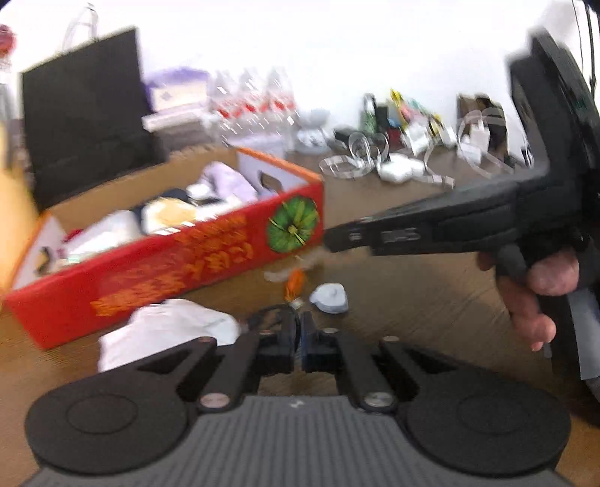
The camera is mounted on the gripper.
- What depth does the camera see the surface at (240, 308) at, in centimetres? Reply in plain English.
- The z-distance from the camera to the surface at (240, 308) is 22.4 cm.
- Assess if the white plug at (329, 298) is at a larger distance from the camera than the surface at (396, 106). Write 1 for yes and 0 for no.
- 0
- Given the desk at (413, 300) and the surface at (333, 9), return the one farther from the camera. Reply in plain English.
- Comparing how far the desk at (413, 300) and the surface at (333, 9) are from the camera, the farther is the surface at (333, 9).
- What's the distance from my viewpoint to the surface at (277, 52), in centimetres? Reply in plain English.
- The range from the camera to the surface at (277, 52) is 52.1 cm.
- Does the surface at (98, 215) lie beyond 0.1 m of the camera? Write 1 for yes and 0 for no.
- 1
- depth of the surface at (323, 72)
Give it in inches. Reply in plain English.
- From where the picture was taken, the surface at (323, 72) is about 23.4 in away.
